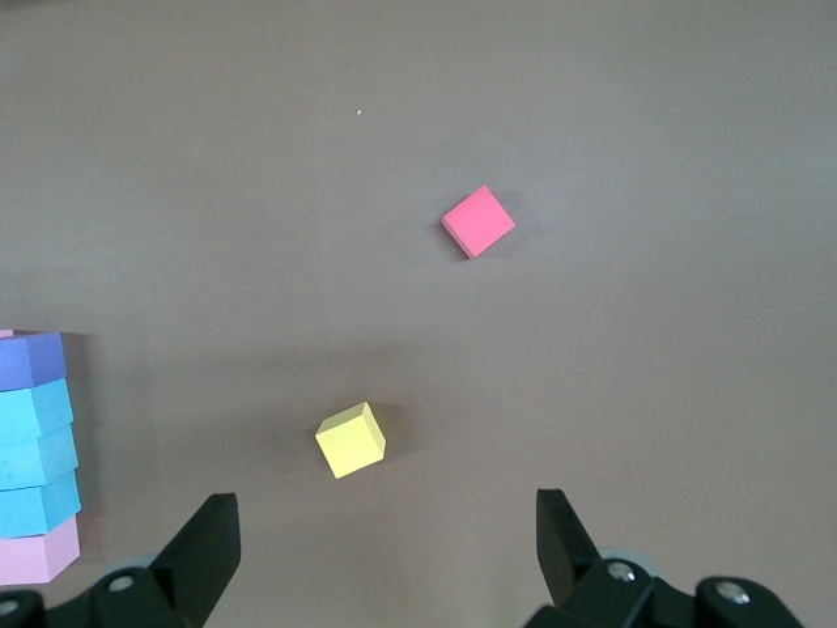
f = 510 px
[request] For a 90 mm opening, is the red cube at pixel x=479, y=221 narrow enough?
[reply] yes
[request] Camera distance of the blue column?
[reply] 598 mm
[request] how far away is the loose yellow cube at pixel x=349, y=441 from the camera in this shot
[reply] 599 mm
